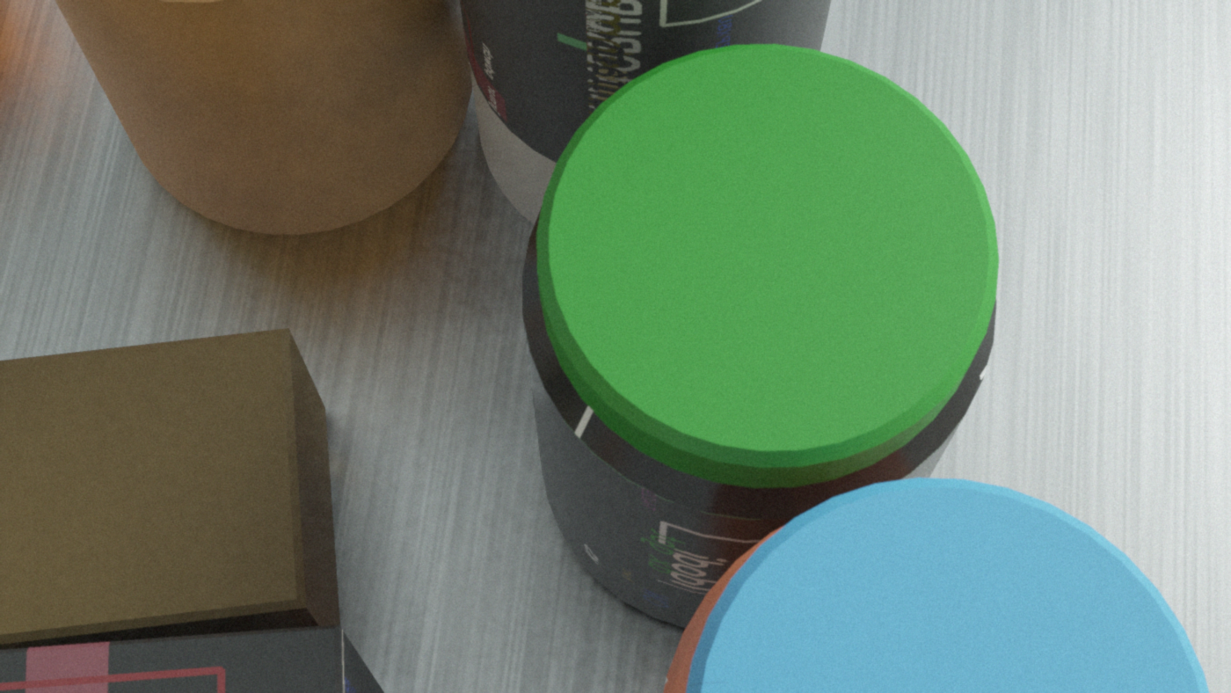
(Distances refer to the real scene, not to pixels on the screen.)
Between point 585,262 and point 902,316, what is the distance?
0.164ft

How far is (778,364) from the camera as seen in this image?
27.7cm

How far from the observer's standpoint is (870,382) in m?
0.276

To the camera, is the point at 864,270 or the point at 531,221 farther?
the point at 531,221

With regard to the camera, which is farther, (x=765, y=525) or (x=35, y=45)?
(x=35, y=45)

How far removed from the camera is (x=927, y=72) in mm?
425

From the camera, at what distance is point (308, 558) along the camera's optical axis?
0.339m

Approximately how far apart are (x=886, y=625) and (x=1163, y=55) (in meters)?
0.227

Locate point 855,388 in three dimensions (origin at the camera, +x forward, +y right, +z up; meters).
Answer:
(0.276, 0.037, -0.006)

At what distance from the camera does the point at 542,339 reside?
0.975 ft

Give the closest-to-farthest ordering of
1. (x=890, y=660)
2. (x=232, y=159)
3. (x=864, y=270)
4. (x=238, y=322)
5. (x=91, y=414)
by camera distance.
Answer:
1. (x=890, y=660)
2. (x=864, y=270)
3. (x=91, y=414)
4. (x=232, y=159)
5. (x=238, y=322)

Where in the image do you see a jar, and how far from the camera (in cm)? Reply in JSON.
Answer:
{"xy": [747, 310], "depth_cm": 28.0}

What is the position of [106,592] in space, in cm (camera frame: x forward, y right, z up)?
(32.9, -9.3, -4.5)

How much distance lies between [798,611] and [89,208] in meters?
0.228

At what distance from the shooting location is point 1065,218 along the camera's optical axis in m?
0.412

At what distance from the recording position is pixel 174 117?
0.362 m

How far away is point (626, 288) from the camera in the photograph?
28.1 centimetres

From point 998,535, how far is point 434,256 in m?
0.187
